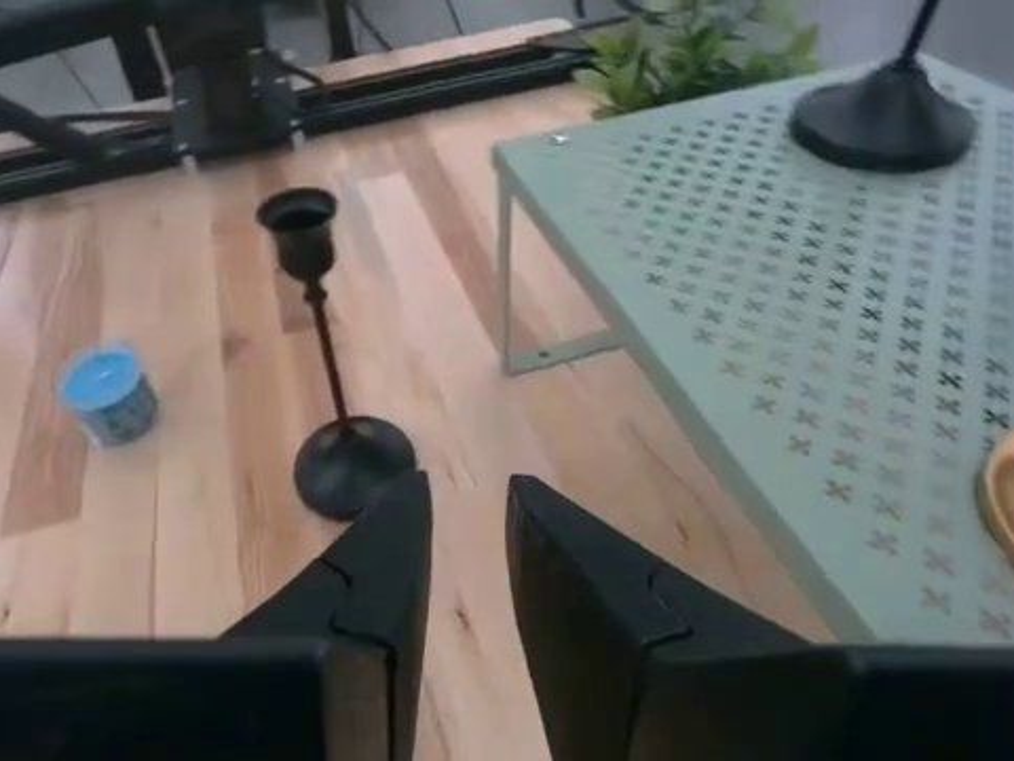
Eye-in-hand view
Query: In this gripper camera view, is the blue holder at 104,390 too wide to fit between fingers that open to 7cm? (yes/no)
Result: no
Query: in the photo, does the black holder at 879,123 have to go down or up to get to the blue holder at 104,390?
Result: down
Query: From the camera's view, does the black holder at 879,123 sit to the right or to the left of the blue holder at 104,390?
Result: right
